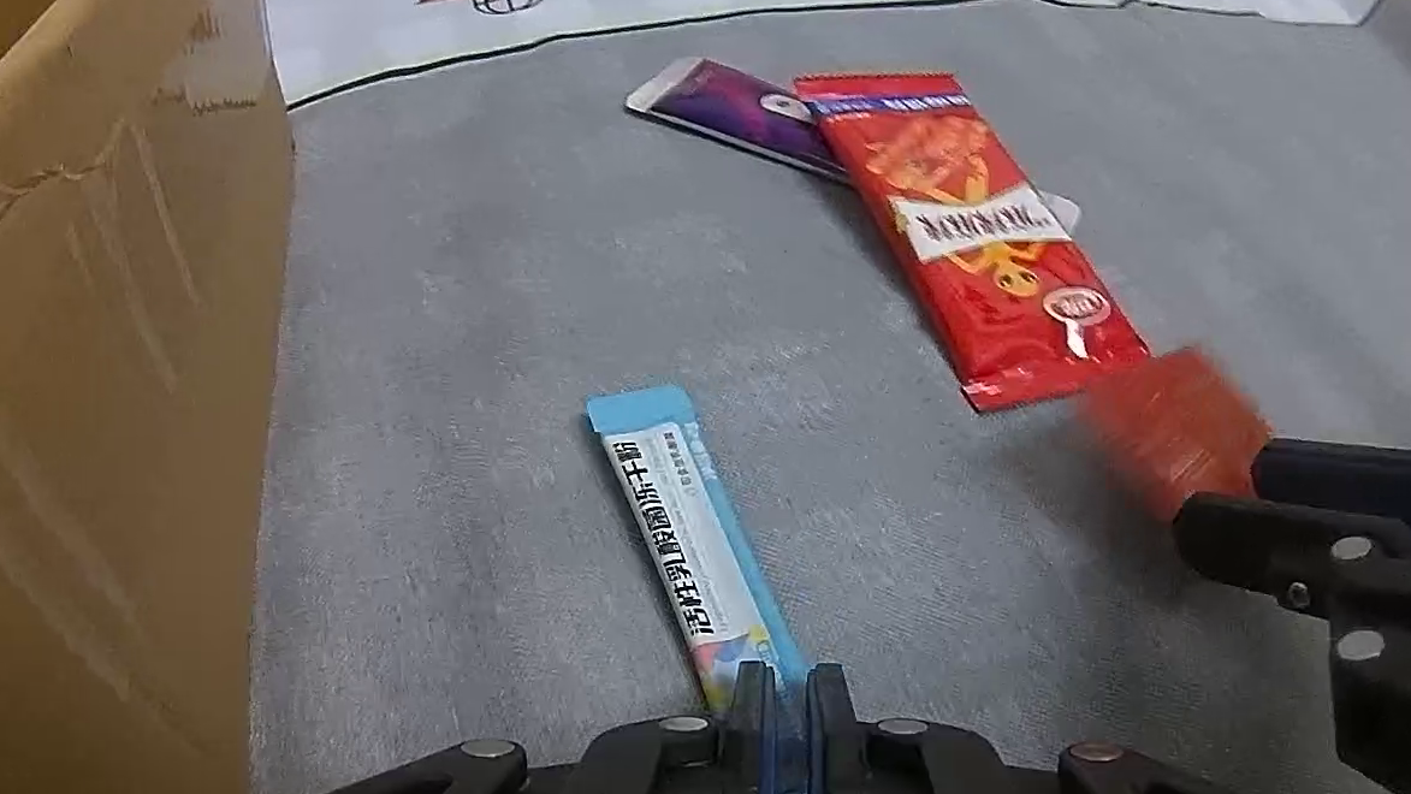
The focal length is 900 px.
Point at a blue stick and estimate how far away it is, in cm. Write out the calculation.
Location: (695, 552)
Edge pixels: (680, 626), (769, 588)
Span in the image = √((769 - 680)² + (626 - 588)²) = 97 px
Real span ≈ 2.0 cm
Distance = focal length × real span / span in the image = 900 × 2.0 / 97 = 18.6 cm
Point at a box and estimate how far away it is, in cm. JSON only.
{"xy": [58, 335], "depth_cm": 9.7}
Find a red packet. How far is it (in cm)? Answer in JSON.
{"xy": [1172, 426], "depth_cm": 19.5}
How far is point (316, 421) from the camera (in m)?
0.205
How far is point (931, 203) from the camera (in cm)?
25.8
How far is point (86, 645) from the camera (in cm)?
9.7
